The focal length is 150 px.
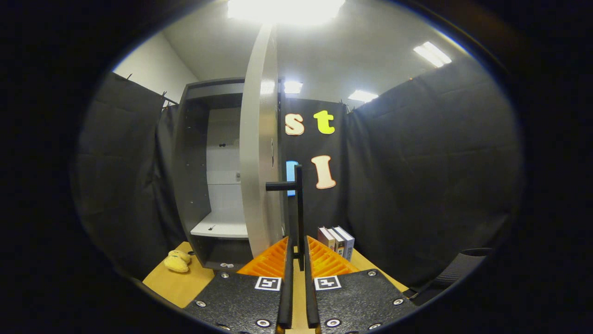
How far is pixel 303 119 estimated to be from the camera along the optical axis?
147.1cm

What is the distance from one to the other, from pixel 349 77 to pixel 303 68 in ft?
2.750

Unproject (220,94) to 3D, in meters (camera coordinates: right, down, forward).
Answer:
(-0.302, -0.341, 0.444)

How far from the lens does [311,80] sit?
227.9cm

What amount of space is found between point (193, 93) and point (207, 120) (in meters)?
0.263

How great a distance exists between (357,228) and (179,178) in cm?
144.6

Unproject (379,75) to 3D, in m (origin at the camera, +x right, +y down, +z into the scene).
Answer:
(1.382, -1.954, 1.856)

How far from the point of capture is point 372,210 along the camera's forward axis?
117.9 cm

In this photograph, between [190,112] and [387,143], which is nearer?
[190,112]

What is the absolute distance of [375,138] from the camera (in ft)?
3.932

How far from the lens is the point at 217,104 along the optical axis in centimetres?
56.9

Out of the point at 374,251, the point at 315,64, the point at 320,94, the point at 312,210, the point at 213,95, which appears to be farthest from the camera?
the point at 320,94

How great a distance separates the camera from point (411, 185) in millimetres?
805

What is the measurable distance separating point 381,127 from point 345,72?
1757 mm

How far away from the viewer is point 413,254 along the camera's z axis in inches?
25.66

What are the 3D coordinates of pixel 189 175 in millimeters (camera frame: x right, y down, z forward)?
(-455, 10, 502)

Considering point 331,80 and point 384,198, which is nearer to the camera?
point 384,198

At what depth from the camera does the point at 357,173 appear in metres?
1.396

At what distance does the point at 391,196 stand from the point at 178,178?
4.211ft

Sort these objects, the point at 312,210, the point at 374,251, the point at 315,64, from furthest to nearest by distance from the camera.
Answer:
the point at 315,64, the point at 312,210, the point at 374,251

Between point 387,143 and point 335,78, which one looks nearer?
point 387,143

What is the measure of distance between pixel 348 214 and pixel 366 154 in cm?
72.5

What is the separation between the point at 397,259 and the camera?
2.545 feet
